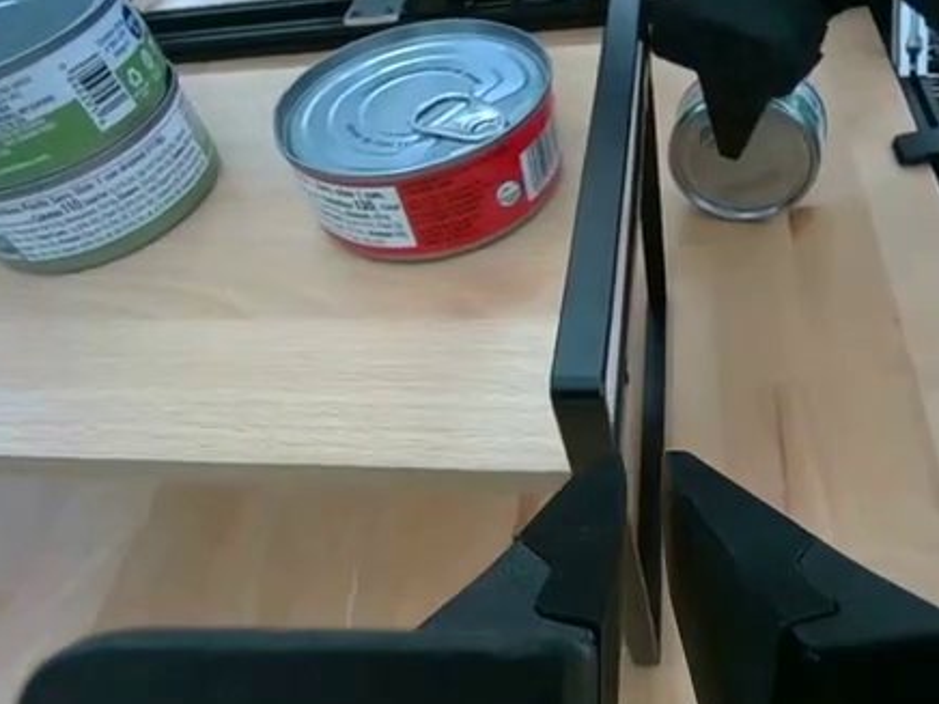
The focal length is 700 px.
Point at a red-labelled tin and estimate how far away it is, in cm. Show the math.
Position in the image: (416, 134)
Edge pixels: (296, 167), (551, 116)
Apparent span = sqrt((551 - 296)**2 + (167 - 116)**2) = 260 px
Physical span ~ 7.6 cm
Distance from the camera = focal length * physical span / apparent span = 700 * 7.6 / 260 = 20.5 cm
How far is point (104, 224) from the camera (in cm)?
22.9
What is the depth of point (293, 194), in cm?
25.6
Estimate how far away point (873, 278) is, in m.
0.40
